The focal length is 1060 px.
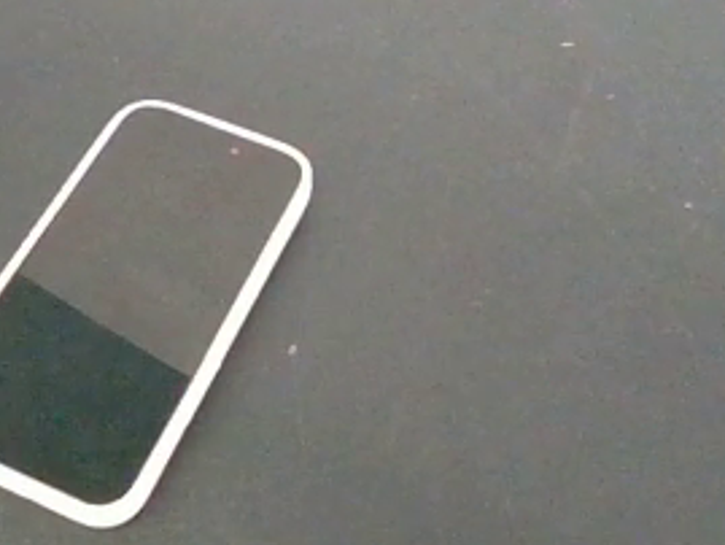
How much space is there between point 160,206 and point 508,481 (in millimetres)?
143

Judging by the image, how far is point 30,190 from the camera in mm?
361

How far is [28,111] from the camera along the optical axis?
1.252 ft

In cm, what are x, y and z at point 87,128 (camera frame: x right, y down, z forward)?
(-10.1, -5.3, 38.1)

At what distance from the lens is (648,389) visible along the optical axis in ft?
1.144

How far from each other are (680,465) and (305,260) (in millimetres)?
134

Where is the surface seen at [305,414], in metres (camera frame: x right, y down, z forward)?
(-0.018, 0.044, 0.327)

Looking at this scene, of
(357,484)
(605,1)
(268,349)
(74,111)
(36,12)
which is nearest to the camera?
(357,484)

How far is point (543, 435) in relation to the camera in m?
0.334

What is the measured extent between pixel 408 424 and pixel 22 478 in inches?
4.63

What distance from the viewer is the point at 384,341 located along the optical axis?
34.6cm

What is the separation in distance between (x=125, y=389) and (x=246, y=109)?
0.130m

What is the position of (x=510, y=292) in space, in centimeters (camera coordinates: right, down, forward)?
(4.8, 0.7, 36.3)

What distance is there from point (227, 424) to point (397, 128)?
138 mm

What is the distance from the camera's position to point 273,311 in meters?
0.346

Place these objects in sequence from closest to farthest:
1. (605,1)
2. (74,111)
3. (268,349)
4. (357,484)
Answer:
(357,484) < (268,349) < (74,111) < (605,1)

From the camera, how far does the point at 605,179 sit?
0.397 metres

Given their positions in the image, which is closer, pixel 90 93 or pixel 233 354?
pixel 233 354

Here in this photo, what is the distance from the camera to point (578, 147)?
15.93 inches

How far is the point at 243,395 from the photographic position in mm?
327

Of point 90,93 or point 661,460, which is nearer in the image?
point 661,460

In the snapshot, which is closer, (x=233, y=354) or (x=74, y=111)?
(x=233, y=354)

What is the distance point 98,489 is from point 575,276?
6.93 inches
